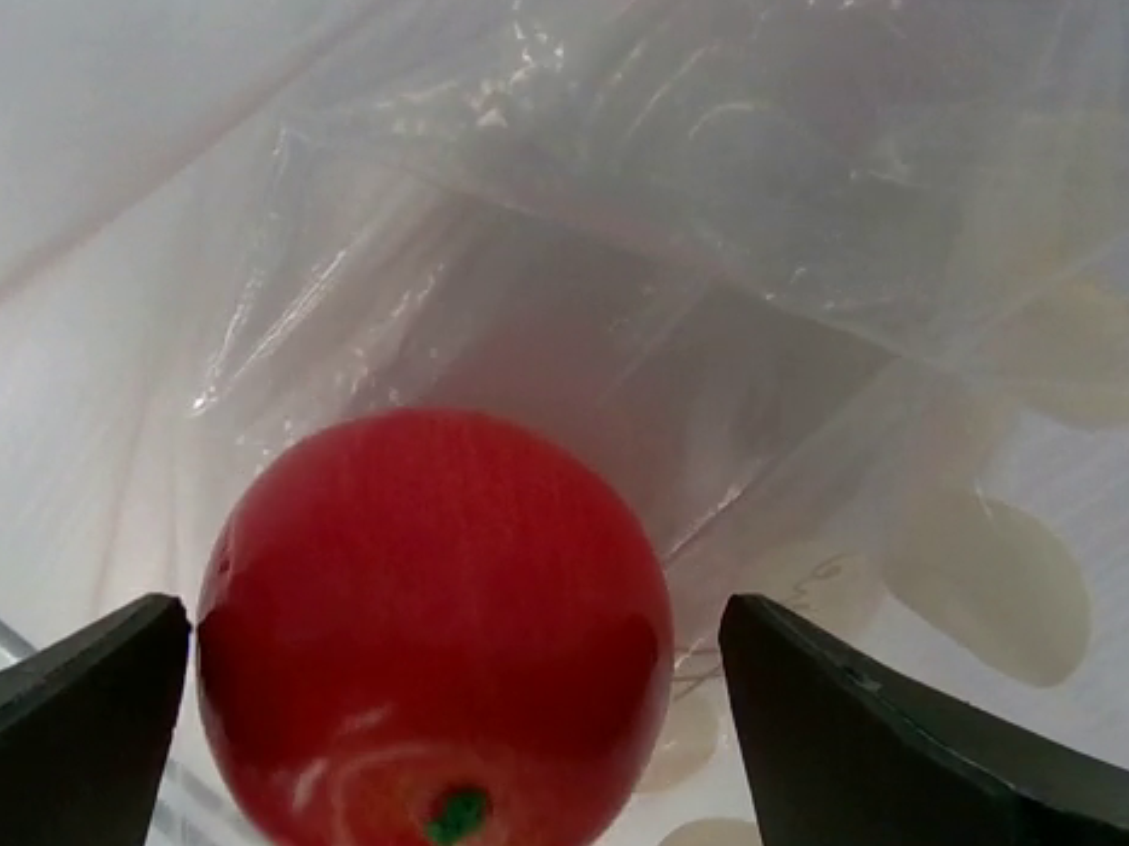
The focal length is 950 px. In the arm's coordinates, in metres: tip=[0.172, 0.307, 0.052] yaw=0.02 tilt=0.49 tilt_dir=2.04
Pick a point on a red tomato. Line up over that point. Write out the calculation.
Red tomato: pixel (436, 665)
Where the gripper would land: (452, 610)
Error right in the image ≈ 0.004 m
Error up in the image ≈ 0.009 m, after correcting for the viewing angle (in raw pixels, the point is below the landing spot)
Image right, in the arm's axes = (cos(yaw), sin(yaw)) = (cos(0.02), sin(0.02)) = (1.000, 0.020)
Image up, in the arm's axes = (-sin(yaw), cos(yaw)) = (-0.020, 1.000)
Move = error right × image right + error up × image up = 0.004 × (1.000, 0.020) + 0.009 × (-0.020, 1.000) = (0.004, 0.009) m
New position = tip + move = (0.172, 0.307) + (0.004, 0.009) = (0.176, 0.316) m
Distance to move = √(0.004² + 0.009²) = 0.010 m
Lined up to begin with (within 0.02 m)? 0.010 < 0.02, so yes
